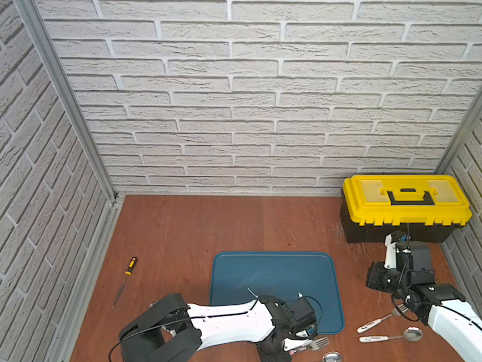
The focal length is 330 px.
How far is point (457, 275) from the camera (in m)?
1.076
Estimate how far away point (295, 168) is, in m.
1.175
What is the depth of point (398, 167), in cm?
116.8
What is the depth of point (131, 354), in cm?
48.0
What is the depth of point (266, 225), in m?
1.147
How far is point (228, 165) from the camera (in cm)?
116.5
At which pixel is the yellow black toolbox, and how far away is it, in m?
(374, 207), 0.972 m
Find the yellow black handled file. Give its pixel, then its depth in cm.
(132, 264), 103.1 cm
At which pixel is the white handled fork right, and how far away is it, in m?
(361, 329), 0.902 m
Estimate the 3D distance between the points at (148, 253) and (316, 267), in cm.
54.5
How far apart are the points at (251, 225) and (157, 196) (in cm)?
38.1
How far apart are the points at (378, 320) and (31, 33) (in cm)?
116.0
